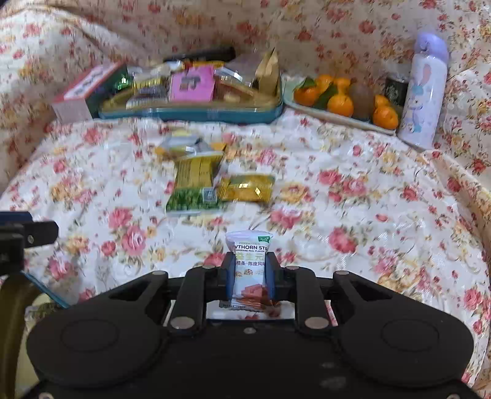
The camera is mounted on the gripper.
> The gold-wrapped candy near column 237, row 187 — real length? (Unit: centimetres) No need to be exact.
Around 5 cm
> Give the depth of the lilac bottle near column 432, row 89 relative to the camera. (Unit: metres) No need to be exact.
Around 0.23 m
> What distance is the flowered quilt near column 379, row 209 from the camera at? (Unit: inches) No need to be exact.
Around 8 in
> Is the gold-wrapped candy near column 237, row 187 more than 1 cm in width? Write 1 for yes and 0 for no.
1
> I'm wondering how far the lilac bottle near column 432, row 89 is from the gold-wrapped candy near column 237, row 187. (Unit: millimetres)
Around 324 mm
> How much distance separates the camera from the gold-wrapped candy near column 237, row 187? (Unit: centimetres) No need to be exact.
Around 21 cm
